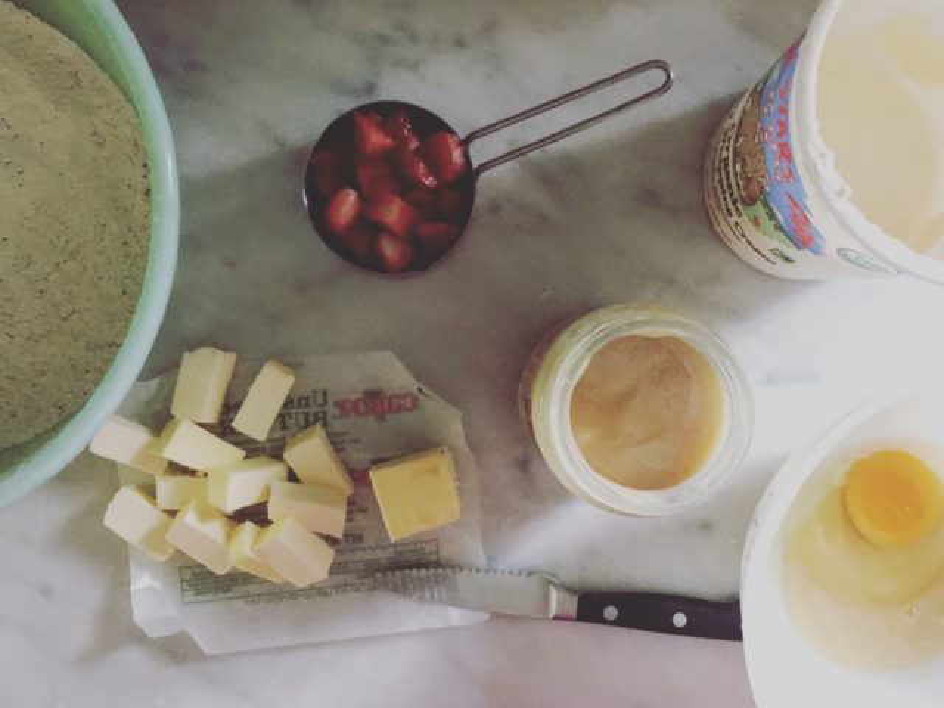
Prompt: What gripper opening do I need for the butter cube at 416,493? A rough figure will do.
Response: Roughly 3 centimeters.

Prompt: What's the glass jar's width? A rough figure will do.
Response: About 7 centimeters across.

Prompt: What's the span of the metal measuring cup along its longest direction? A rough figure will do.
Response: I'd guess 15 centimeters.

